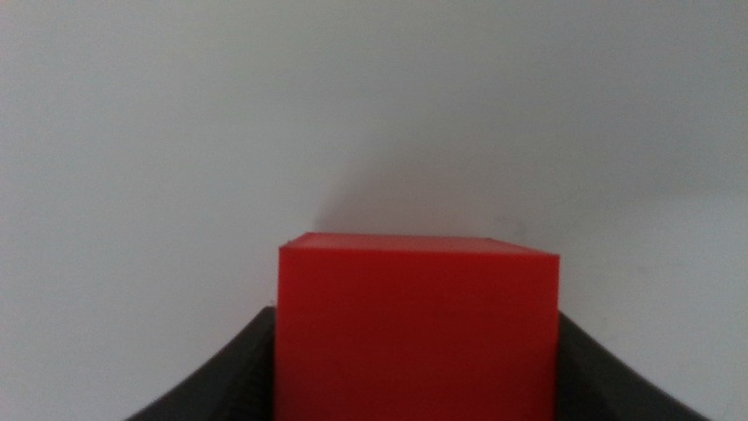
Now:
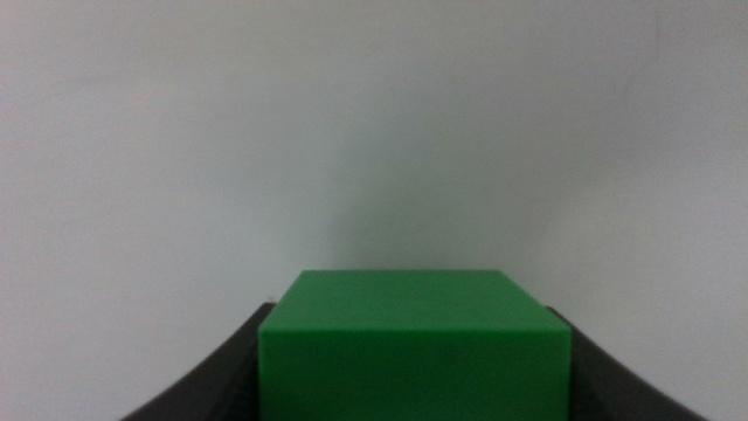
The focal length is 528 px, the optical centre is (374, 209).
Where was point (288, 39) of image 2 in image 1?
out of view
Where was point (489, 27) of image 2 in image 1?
out of view
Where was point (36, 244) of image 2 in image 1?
out of view
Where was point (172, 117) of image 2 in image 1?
out of view
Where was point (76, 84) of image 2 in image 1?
out of view
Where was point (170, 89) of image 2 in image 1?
out of view
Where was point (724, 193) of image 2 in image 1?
out of view
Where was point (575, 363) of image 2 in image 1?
on the gripper
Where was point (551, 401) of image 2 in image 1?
on the gripper
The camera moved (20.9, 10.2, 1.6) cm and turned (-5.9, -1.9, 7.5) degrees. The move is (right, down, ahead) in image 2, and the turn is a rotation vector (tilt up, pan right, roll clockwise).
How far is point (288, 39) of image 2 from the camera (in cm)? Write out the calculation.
Same point in image 1: out of view, so can't triangulate
Estimated depth: about 14.2 cm
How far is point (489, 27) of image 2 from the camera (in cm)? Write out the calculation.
Same point in image 1: out of view, so can't triangulate
Estimated depth: about 14.3 cm
